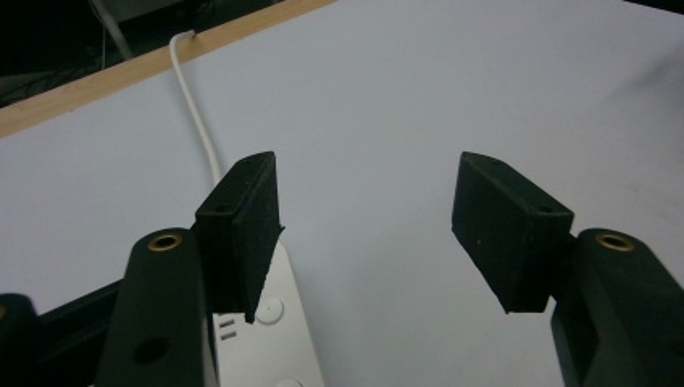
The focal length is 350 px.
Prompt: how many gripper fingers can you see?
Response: two

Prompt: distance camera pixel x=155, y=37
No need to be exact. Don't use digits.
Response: one hundred fifty-seven centimetres

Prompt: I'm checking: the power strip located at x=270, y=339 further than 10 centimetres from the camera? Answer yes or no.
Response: yes

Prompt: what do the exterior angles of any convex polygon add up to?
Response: they always add up to 360 degrees, taking one at each corner.

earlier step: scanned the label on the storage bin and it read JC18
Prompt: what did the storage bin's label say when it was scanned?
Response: JC18

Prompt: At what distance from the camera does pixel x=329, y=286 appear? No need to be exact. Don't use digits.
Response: twenty-two centimetres

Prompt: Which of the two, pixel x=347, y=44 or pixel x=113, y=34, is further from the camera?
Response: pixel x=113, y=34

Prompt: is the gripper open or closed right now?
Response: open

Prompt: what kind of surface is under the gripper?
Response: a plain white tabletop with a wooden edge

